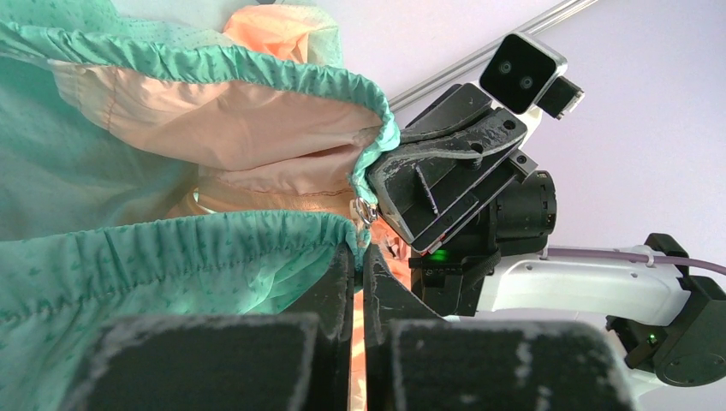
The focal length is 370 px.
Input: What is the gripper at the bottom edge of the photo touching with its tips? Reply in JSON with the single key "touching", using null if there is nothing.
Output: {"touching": "teal fabric"}
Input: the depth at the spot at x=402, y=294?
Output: 93 mm
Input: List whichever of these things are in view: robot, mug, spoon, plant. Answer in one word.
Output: Robot
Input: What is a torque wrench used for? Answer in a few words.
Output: Tightening bolts to a set torque
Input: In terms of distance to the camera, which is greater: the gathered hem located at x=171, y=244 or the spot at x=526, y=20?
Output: the spot at x=526, y=20
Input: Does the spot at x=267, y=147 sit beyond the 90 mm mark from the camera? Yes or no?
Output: yes
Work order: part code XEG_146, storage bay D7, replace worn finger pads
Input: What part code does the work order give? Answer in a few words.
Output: XEG_146
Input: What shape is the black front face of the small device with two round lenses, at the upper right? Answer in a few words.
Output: A square with rounded corners
